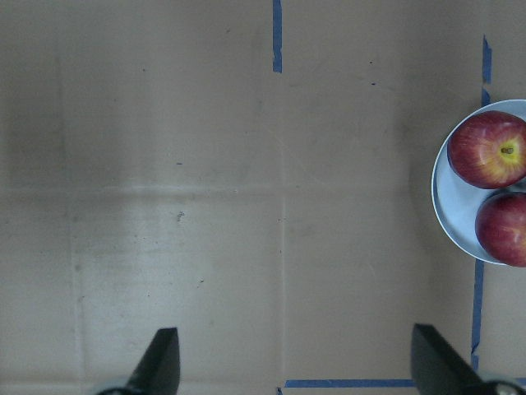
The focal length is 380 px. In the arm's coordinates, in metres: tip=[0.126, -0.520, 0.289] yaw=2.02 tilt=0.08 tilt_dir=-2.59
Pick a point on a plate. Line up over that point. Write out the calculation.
Plate: at (456, 214)
Going straight down, the gripper lands at: (279, 241)
Error right in the picture: about 0.200 m
Error up in the picture: about 0.029 m
Picture right, in the arm's axes = (cos(yaw), sin(yaw)) = (cos(2.02), sin(2.02)) = (-0.434, 0.901)
Picture up, in the arm's axes = (-sin(yaw), cos(yaw)) = (-0.901, -0.434)
Move = error right * picture right + error up * picture up = 0.200 * (-0.434, 0.901) + 0.029 * (-0.901, -0.434) = (-0.113, 0.168) m
Goal = tip + move = (0.126, -0.520) + (-0.113, 0.168) = (0.013, -0.352) m
Distance to move = sqrt((-0.113)^2 + 0.168^2) = 0.202 m
Lined up to begin with (within 0.02 m)? 0.202 >= 0.02, so no
